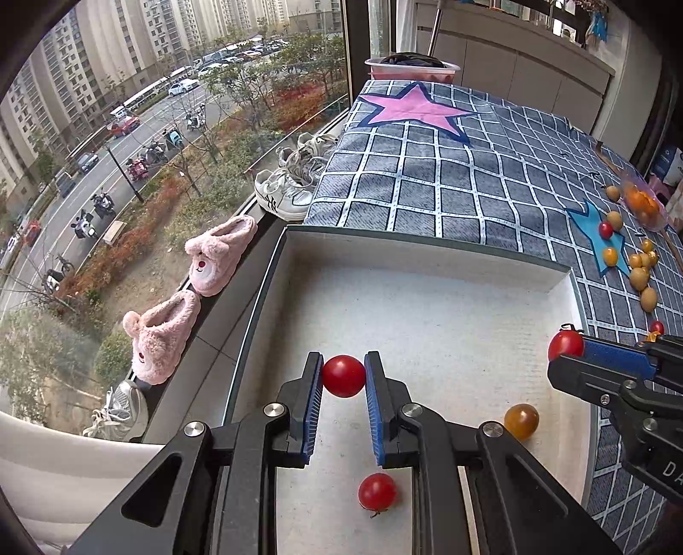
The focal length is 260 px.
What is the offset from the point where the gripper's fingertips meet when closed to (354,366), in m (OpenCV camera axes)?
(0.005, -0.003, -0.019)

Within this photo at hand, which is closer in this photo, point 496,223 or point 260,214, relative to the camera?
point 496,223

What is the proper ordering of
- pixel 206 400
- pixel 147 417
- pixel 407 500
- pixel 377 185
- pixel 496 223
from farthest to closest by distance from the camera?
pixel 206 400
pixel 147 417
pixel 377 185
pixel 496 223
pixel 407 500

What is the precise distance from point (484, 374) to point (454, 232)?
111 mm

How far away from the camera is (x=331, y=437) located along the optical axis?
0.424 ft

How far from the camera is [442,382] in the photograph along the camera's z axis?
0.14m

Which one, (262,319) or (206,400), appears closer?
(262,319)

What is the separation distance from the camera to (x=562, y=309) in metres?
0.14

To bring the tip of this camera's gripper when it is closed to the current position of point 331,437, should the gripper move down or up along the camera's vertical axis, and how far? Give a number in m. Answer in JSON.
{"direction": "down", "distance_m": 0.045}

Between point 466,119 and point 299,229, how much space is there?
34.9 cm

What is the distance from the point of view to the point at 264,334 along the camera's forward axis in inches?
5.67

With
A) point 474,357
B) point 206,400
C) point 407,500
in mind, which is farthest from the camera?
point 206,400

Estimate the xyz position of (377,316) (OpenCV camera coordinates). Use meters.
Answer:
(0.021, 0.016, 0.164)

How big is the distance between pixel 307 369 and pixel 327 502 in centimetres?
8.3

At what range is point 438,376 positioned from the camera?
0.14m

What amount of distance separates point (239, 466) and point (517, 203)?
0.947ft

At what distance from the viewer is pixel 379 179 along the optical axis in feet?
0.76

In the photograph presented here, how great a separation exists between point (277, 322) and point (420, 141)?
0.875ft

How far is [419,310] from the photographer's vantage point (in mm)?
165

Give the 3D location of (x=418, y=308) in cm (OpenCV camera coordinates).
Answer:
(4.8, 1.1, 16.5)

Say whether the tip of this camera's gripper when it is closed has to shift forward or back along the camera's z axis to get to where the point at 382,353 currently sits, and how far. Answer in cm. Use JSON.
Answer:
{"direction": "forward", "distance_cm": 2.2}

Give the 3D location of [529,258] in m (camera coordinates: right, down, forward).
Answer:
(0.125, -0.023, 0.145)

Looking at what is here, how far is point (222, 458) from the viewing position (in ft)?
0.20

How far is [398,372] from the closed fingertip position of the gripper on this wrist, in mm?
37

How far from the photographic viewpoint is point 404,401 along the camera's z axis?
8.7cm

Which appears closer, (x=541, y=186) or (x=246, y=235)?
(x=541, y=186)

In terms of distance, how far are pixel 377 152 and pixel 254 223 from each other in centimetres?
50.8
